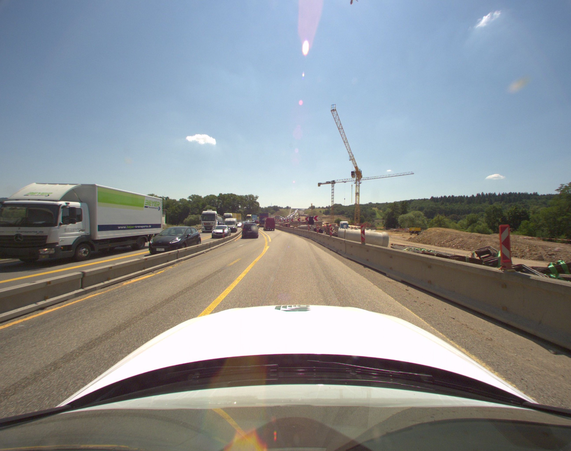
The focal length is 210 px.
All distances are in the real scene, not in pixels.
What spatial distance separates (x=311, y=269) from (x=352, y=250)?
285cm

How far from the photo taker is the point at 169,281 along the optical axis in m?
5.73

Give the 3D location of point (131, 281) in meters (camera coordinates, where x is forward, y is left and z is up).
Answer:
(5.81, 4.29, -1.55)

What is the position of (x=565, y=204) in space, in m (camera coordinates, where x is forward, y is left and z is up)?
(76.16, -98.41, 6.94)

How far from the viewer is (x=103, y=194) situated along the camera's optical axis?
10.3 metres

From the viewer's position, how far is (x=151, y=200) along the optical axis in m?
14.5

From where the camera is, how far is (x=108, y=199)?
10.6 m

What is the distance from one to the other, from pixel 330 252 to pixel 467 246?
1487cm

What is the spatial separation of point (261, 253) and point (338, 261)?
4.33m

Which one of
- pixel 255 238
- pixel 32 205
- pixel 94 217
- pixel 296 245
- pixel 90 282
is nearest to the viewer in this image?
pixel 90 282

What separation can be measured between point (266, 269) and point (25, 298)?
525 cm

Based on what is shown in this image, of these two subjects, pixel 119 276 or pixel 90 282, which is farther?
pixel 119 276

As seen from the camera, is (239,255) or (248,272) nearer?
(248,272)

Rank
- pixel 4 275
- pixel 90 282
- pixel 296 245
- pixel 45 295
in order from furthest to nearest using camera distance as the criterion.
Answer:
pixel 296 245, pixel 4 275, pixel 90 282, pixel 45 295

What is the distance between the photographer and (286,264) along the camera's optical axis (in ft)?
27.2

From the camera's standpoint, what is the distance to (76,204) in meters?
9.18

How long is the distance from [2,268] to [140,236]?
609 centimetres

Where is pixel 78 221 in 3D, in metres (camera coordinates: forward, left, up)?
(9.60, 9.48, 0.14)

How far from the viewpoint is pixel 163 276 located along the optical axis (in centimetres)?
633

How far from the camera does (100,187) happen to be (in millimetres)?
10199

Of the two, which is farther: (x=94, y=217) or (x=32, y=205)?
(x=94, y=217)

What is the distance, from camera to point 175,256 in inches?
340

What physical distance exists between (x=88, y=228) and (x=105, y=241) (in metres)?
1.95
